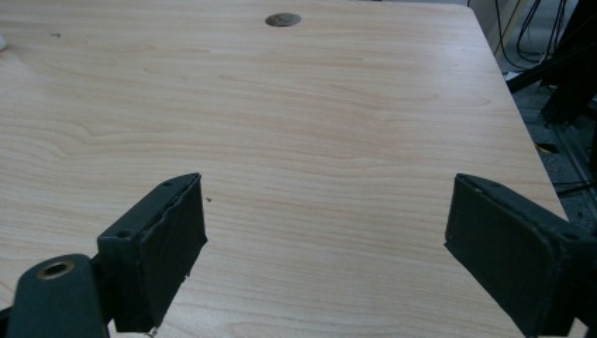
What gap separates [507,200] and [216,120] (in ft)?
0.752

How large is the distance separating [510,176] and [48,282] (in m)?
0.242

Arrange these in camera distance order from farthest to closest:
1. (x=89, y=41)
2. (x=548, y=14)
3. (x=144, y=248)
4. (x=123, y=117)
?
(x=548, y=14) > (x=89, y=41) > (x=123, y=117) > (x=144, y=248)

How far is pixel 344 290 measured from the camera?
158mm

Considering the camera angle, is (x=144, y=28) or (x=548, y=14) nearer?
(x=144, y=28)

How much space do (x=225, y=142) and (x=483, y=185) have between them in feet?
0.631

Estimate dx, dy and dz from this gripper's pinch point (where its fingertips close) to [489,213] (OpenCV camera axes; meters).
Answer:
(0.041, 0.005, -0.034)

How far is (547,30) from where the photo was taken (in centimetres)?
178.0

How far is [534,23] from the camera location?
1.848m

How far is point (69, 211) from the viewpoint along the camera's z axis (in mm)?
201

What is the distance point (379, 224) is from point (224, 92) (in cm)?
19.3

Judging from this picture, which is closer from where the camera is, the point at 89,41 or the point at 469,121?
the point at 469,121

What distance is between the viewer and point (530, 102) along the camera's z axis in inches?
49.35

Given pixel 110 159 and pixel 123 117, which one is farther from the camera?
pixel 123 117

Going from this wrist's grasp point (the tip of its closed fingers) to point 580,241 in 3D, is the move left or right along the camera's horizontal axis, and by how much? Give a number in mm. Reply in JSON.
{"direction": "right", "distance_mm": 46}

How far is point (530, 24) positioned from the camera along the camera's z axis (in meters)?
1.831

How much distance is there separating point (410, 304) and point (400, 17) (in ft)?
1.213

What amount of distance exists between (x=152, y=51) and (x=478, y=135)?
355mm

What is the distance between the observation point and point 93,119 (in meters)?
0.272

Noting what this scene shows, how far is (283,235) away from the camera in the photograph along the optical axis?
0.182 metres

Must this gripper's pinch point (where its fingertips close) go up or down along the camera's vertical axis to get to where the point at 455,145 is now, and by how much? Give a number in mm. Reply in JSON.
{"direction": "up", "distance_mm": 24}

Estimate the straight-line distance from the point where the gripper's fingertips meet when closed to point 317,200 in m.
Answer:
0.088

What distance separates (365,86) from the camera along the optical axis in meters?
0.288

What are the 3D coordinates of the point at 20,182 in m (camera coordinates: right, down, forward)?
(-0.202, 0.010, 0.222)

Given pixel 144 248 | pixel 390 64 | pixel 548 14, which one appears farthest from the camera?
pixel 548 14

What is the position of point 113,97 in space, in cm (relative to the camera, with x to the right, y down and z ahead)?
(-17.9, -6.9, 29.5)

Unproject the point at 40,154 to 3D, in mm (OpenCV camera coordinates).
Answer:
(-205, -12, 242)
